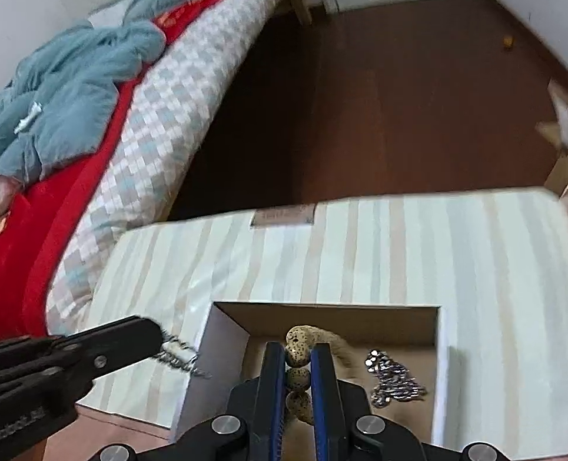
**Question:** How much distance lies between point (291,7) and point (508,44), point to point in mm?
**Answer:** 1311

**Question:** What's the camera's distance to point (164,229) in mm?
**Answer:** 465

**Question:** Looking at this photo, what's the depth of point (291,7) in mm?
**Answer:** 1936

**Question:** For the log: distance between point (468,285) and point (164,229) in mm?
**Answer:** 370

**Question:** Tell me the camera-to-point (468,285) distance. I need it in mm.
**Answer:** 279

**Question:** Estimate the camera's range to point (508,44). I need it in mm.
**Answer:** 1173

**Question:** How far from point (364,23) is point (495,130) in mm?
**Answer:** 1111

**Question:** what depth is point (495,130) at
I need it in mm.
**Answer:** 957

